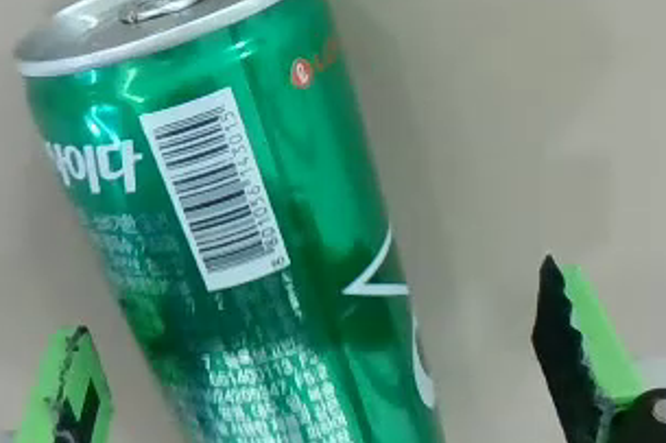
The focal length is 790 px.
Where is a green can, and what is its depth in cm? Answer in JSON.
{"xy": [191, 94], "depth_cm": 11.1}
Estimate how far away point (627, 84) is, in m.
0.171
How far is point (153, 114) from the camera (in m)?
0.111
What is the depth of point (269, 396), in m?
0.128
